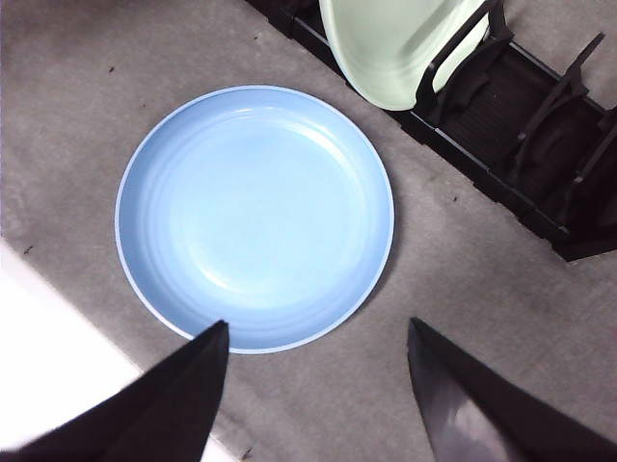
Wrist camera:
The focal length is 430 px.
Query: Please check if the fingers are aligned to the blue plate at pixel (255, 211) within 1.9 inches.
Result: no
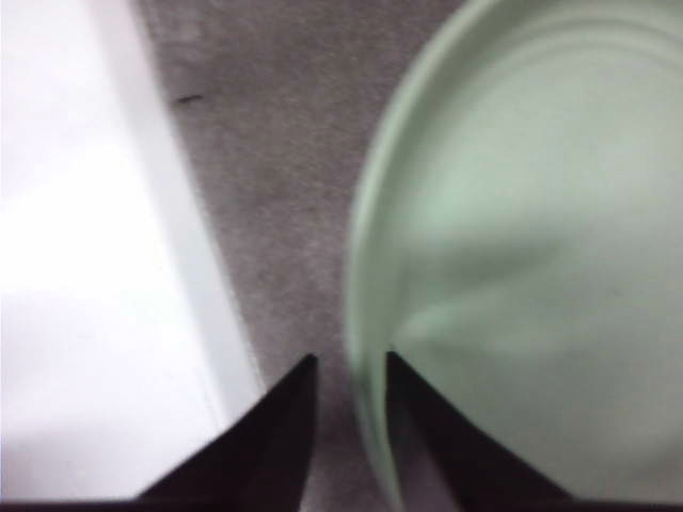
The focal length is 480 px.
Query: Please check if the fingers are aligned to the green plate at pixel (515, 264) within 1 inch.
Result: no
